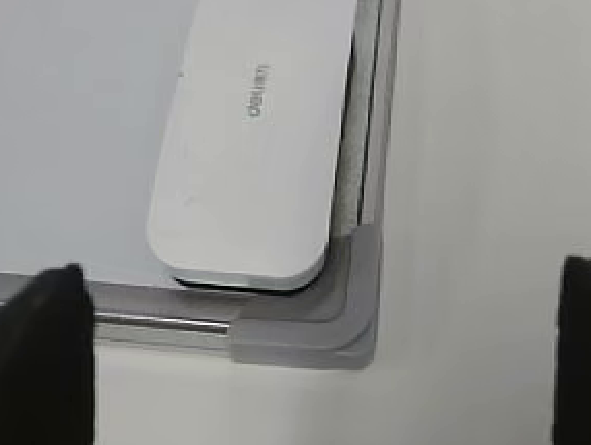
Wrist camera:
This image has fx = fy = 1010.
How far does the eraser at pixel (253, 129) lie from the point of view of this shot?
0.359 meters
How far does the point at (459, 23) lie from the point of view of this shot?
0.404 meters
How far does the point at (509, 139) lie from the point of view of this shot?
0.376 meters
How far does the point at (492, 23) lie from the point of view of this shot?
0.403 meters
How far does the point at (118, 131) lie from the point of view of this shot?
0.380 meters
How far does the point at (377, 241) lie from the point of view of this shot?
0.347 meters
